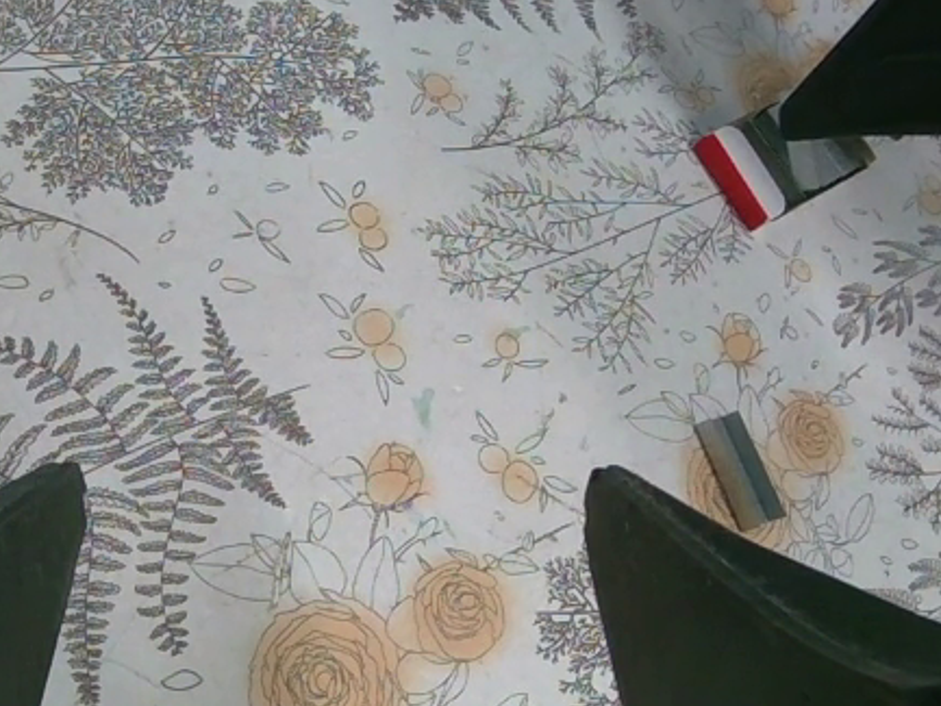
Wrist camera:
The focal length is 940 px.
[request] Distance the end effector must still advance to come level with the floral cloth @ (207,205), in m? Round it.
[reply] 0.13 m in the pointing direction.
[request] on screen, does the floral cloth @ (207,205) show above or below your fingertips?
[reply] The floral cloth @ (207,205) appears above the fingertips in the shot.
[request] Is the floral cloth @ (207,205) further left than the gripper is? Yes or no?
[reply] Yes.
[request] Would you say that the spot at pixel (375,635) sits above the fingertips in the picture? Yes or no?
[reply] No.
